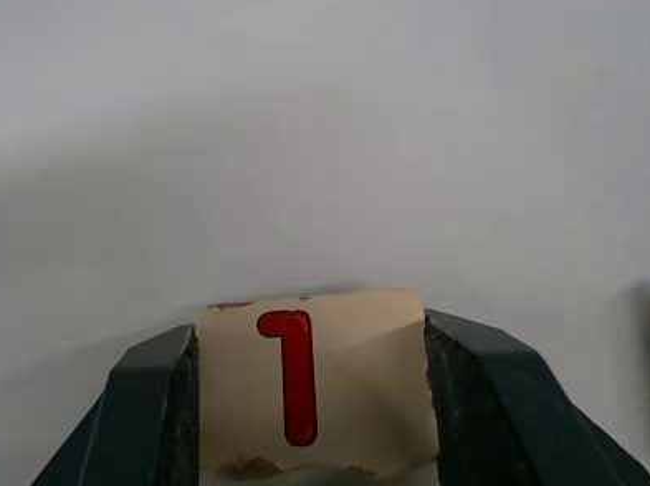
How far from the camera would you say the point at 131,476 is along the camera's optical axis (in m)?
0.06

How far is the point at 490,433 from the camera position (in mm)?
73

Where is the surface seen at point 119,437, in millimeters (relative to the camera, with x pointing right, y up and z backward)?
(-21, -20, -64)

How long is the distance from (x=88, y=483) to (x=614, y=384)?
85mm

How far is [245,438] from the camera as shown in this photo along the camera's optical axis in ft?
0.30

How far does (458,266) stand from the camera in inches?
4.71

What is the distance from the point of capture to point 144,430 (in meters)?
0.07

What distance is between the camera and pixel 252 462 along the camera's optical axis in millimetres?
93

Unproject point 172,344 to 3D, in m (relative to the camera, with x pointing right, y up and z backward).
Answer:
(-0.021, -0.014, -0.087)

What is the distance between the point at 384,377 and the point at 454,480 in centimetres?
1.8

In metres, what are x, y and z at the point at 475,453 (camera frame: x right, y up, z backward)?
(0.017, -0.025, -0.077)

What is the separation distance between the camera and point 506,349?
0.261ft

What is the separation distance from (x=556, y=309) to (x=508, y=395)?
0.05 metres

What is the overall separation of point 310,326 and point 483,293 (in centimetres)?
3.5

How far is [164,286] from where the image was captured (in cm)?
11.1

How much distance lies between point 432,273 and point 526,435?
0.174 ft

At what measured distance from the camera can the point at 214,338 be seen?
98 mm

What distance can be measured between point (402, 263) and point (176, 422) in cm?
6.0
